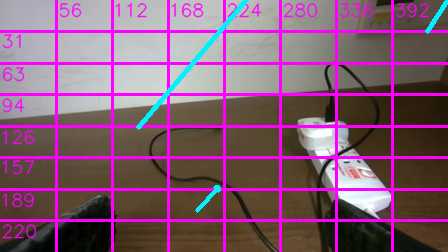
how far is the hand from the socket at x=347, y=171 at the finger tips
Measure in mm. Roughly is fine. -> approximately 270 mm
